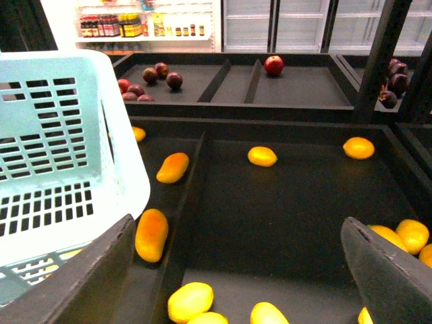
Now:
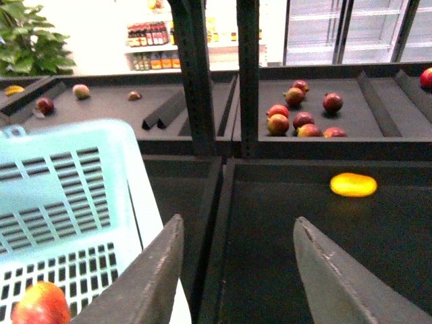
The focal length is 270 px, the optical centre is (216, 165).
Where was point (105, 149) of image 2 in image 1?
[82, 80]
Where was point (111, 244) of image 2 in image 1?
[87, 183]
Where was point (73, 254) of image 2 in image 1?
[49, 189]
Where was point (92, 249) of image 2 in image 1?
[68, 186]
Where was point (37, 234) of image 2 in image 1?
[13, 167]
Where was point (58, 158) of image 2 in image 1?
[34, 85]
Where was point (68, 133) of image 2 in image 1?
[44, 59]
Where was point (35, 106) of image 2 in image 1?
hidden
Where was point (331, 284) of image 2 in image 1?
on the gripper
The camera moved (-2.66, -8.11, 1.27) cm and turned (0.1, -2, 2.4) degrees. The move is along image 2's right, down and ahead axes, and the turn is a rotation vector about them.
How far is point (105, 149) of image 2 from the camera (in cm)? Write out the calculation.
Match in image 1: (82, 80)
Lens distortion: small
Corrected for the turn = (82, 80) rotated by (-0.1, 2, -2.4) degrees = (90, 87)
Parallax in y = 87 − 149 = -62 px
Pixels from centre = 87 − 165 = -78 px
Depth = (focal length × move down − pixels from centre × move ahead) ÷ parallax = (270 × (-8.11) − (-78) × 1.27) ÷ (-62) = (-2189.7 − (-99.06)) ÷ (-62) = -2090.64 ÷ (-62) = 33.7 cm
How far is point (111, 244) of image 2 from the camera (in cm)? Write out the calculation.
Match in image 1: (87, 183)
Lens distortion: small
Corrected for the turn = (87, 183) rotated by (-0.1, 2, -2.4) degrees = (99, 188)
Parallax in y = 188 − 244 = -56 px
Pixels from centre = 188 − 165 = 23 px
Depth = (focal length × move down − pixels from centre × move ahead) ÷ parallax = (270 × (-8.11) − 23 × 1.27) ÷ (-56) = (-2189.7 − 29.21) ÷ (-56) = -2218.91 ÷ (-56) = 39.6 cm
